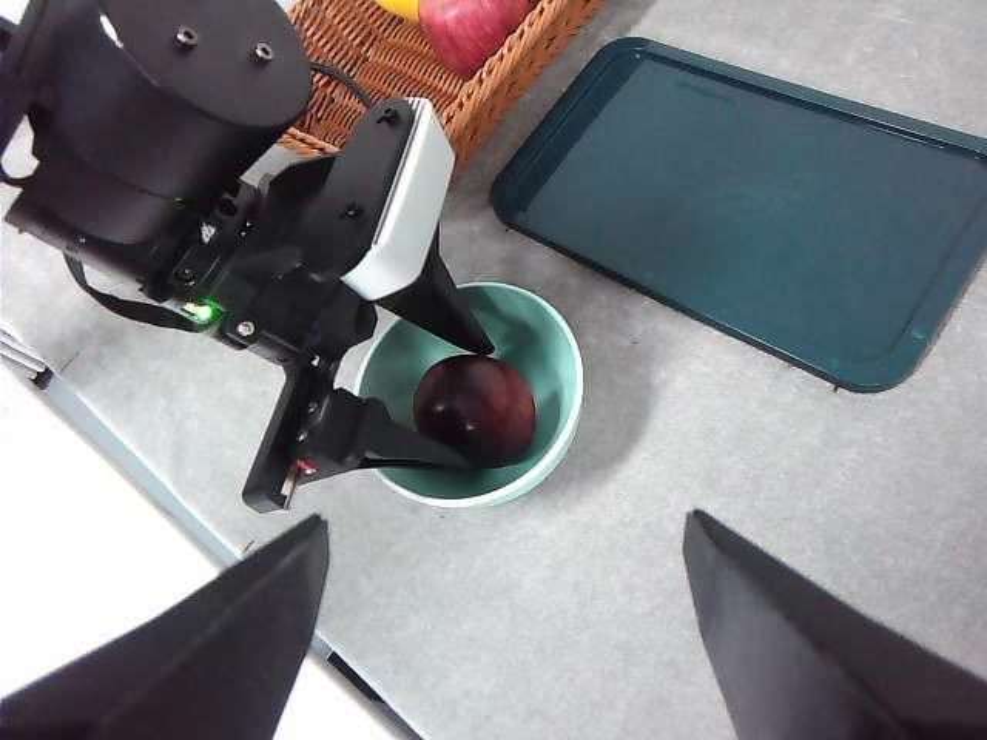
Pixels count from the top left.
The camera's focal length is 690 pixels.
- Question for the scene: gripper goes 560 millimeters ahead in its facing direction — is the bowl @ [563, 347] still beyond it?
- No
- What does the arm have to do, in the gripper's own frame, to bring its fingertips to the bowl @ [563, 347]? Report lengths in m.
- Right by 0.029 meters, down by 0.046 meters, forward by 0.228 meters
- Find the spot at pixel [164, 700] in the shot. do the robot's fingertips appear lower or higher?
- Higher
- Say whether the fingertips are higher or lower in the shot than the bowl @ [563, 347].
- Lower
